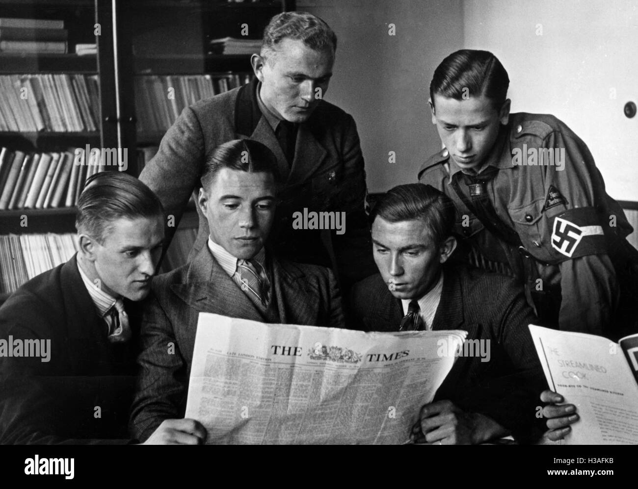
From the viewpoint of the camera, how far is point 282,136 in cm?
162

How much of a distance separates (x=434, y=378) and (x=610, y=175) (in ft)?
2.21

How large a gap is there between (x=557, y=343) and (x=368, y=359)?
0.46 m

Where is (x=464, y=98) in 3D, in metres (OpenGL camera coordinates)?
(0.34, 0.34, -1.68)

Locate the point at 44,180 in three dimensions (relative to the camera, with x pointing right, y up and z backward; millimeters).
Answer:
(-606, 142, -1604)

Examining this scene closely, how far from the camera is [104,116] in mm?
1611

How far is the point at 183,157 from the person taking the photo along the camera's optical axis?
1.59m

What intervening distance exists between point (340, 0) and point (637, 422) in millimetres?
1223

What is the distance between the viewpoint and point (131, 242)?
1.54 m

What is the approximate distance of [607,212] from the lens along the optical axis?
5.80ft

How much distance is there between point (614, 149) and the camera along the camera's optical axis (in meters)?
1.78

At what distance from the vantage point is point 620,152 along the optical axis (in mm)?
1780

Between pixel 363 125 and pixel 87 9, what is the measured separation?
2.18 ft

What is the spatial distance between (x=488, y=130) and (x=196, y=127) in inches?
26.4

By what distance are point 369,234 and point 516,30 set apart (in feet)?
1.98

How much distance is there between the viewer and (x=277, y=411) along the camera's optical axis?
61.3 inches

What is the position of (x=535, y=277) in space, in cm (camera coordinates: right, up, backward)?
(52, -8, -173)

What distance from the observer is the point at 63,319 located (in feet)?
5.04
